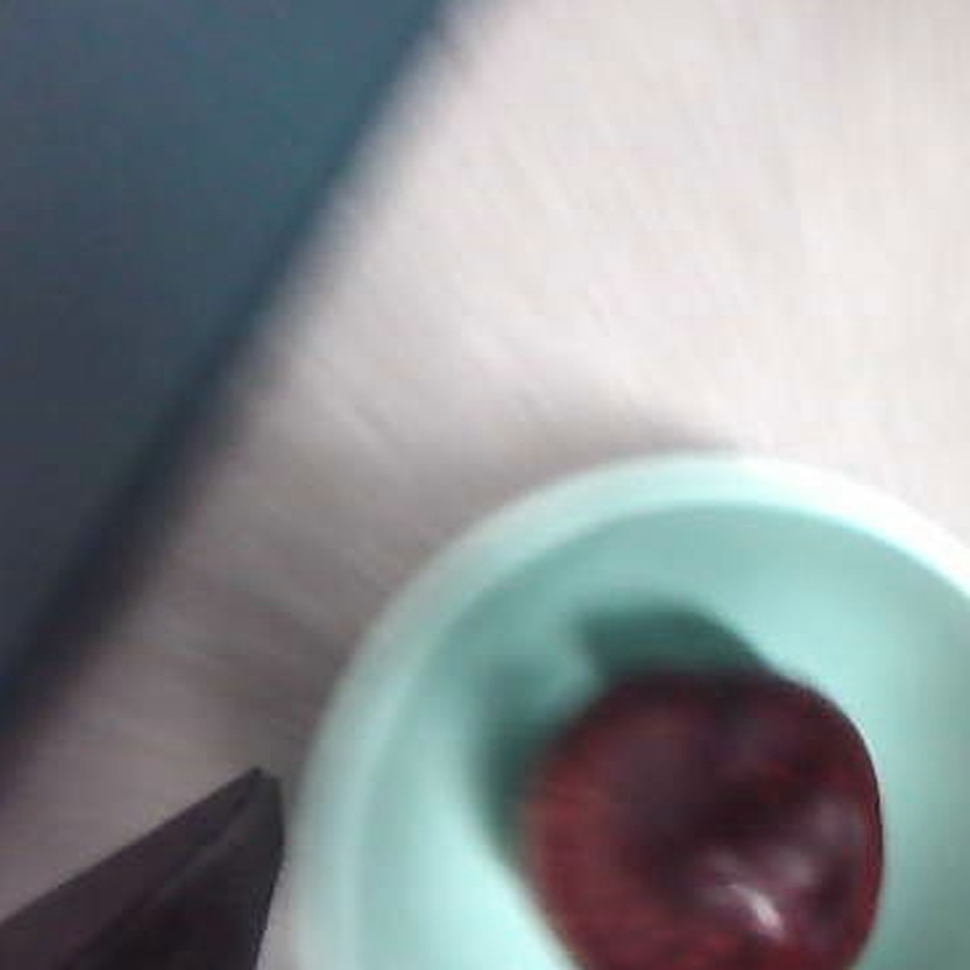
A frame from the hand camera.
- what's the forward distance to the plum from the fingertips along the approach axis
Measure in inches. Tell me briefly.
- 1.7 inches forward.
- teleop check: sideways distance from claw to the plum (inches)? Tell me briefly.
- Just about 0.3 inches right.
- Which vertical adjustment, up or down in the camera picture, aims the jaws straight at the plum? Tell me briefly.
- Looks like down.
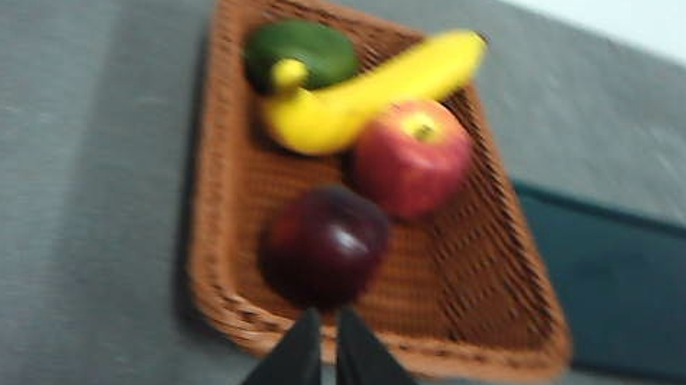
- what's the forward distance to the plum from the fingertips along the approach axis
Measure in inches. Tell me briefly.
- 7.1 inches forward.
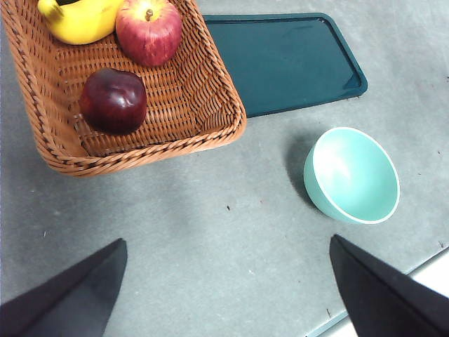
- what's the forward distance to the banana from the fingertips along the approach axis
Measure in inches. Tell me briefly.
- 9.5 inches forward.
